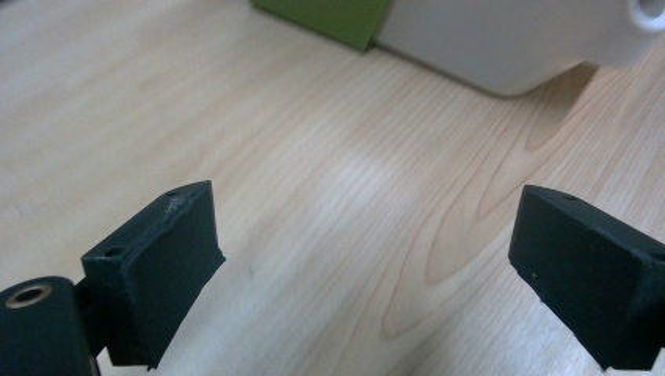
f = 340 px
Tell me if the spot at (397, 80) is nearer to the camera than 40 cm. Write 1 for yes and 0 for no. 1
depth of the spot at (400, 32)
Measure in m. Around 0.206 m.
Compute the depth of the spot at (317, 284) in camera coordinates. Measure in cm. Estimated at 14.4 cm.
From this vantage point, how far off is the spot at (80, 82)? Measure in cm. Somewhere near 24.6 cm.
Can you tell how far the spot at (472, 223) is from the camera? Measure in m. Roughly 0.153 m.
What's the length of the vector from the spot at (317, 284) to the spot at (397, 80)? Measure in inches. It's about 5.3 in.
